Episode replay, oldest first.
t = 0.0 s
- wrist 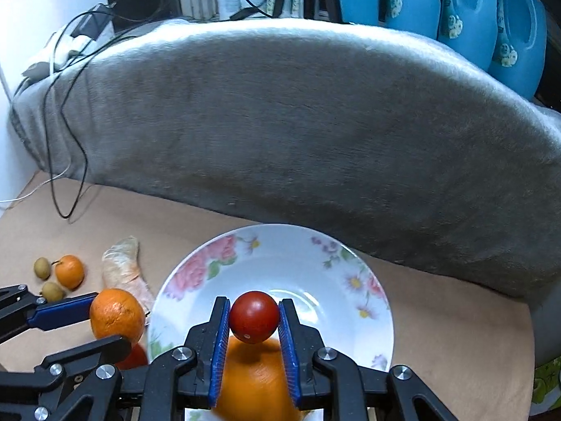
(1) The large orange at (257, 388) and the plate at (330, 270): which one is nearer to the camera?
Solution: the large orange
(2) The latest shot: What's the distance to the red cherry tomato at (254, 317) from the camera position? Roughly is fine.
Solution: 0.11 m
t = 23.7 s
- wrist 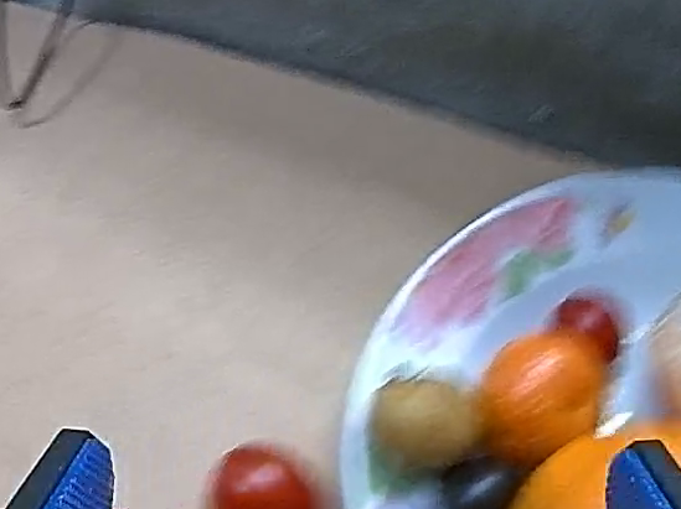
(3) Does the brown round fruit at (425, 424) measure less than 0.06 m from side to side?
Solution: yes
